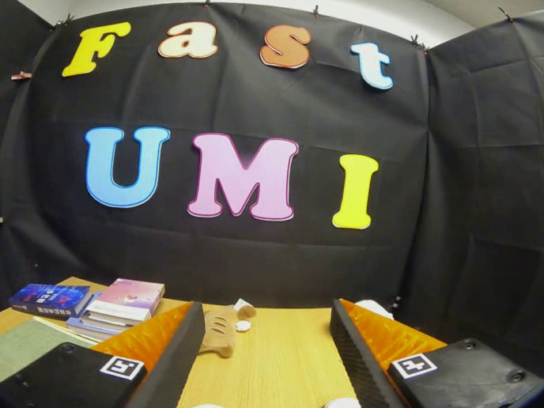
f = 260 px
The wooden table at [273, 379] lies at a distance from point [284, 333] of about 21 cm.
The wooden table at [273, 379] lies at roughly 43 cm from the camera.
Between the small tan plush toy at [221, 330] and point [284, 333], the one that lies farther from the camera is point [284, 333].
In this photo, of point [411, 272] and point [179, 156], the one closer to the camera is point [179, 156].
